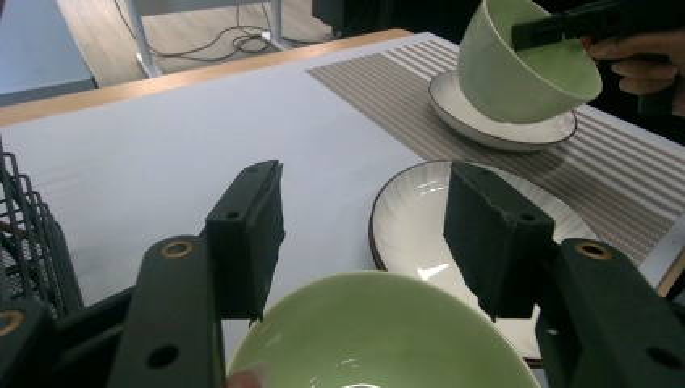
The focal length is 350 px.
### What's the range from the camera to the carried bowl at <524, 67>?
25.7 cm.

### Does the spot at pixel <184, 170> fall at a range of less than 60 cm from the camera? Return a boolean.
True

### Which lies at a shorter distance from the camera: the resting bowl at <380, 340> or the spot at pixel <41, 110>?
The resting bowl at <380, 340>.

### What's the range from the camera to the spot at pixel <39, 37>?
135.3 cm.

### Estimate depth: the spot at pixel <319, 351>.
17.6 cm.

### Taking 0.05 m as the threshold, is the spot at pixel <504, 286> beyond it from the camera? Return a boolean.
True

